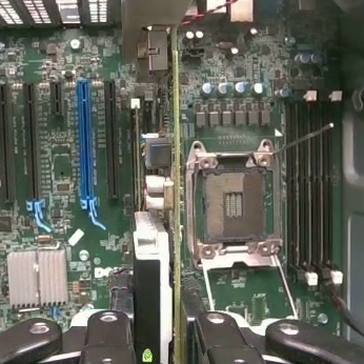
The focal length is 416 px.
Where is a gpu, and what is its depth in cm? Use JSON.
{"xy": [151, 258], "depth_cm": 12.4}
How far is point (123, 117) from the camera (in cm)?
32.6
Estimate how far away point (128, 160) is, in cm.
32.6
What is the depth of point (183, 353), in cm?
11.9
